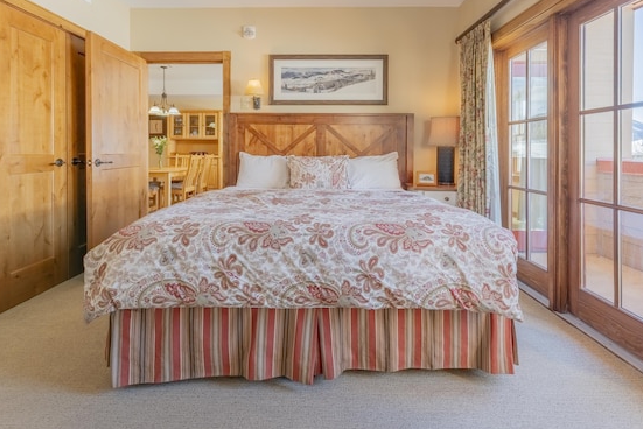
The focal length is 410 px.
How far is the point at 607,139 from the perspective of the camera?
7.47 ft

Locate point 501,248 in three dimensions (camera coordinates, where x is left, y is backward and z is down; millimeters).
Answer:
(-758, -1722, 144)

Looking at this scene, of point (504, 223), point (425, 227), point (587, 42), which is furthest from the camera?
point (504, 223)

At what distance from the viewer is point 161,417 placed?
159 centimetres

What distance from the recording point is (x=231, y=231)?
5.56 feet

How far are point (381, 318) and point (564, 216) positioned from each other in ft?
5.23

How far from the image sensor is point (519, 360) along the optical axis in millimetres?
2034

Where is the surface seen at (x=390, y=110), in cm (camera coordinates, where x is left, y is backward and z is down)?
(-72, -423, -109)

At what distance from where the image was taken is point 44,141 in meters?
3.07

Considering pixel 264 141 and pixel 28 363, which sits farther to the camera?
pixel 264 141

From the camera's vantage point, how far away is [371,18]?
415 centimetres

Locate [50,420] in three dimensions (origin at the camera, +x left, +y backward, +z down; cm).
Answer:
(103, -157, 78)

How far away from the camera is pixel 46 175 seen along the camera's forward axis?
310 cm

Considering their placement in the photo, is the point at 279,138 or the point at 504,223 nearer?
the point at 504,223

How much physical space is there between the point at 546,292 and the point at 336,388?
1882mm

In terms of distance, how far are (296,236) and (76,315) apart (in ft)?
6.07

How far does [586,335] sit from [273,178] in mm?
2593

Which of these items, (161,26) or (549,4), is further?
(161,26)

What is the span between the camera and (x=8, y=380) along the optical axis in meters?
1.85

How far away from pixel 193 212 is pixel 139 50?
317cm

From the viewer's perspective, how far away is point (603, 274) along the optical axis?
2346mm

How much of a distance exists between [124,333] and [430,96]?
3.60 metres

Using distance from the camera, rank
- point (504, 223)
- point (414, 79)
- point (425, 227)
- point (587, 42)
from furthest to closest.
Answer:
point (414, 79) → point (504, 223) → point (587, 42) → point (425, 227)
